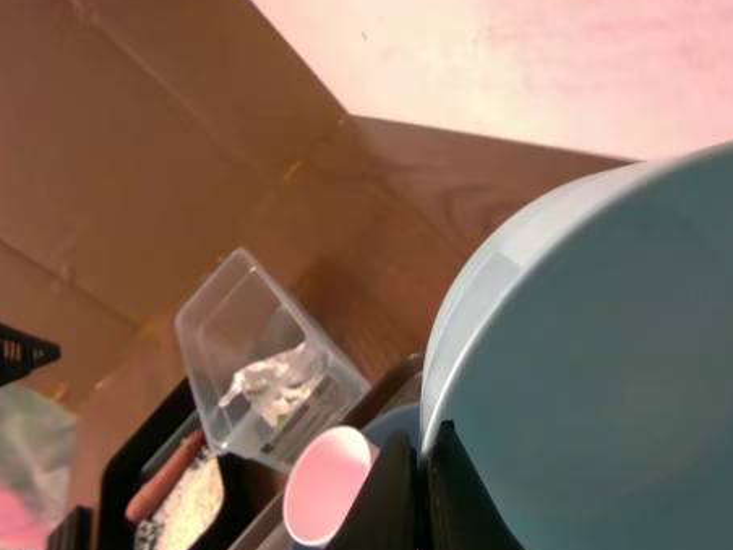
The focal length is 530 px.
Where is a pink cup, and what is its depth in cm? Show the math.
Location: (333, 468)
Opposite edges: (295, 538), (353, 428)
Size in the image = sqrt((353 - 295)**2 + (538 - 428)**2) = 124 px
Physical size ~ 7.7 cm
Depth = focal length * physical size / size in the image = 530 * 7.7 / 124 = 32.9 cm
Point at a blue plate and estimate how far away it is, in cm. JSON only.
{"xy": [407, 414], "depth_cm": 39.7}
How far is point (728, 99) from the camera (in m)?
0.348
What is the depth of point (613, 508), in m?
0.147
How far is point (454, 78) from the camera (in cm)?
61.7
